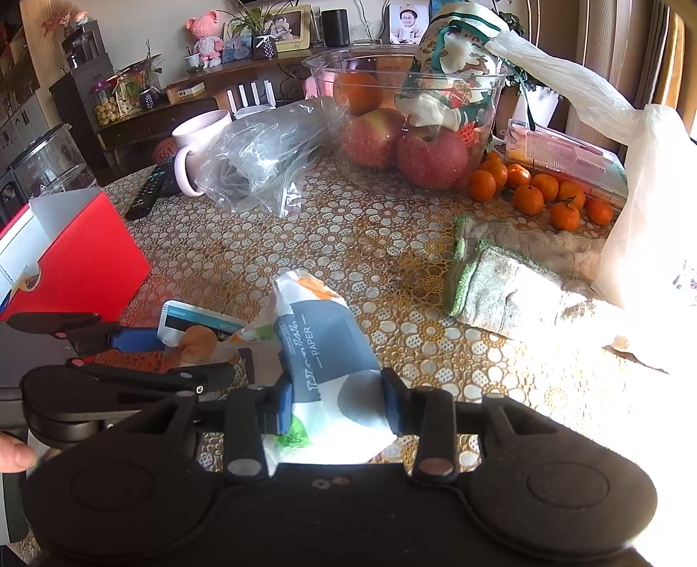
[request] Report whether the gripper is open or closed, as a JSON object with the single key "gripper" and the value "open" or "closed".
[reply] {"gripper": "closed"}
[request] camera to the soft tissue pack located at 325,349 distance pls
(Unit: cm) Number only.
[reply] 13.4
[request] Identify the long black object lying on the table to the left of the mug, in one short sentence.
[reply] It looks like a remote control.
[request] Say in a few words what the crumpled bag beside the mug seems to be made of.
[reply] Clear, thin plastic
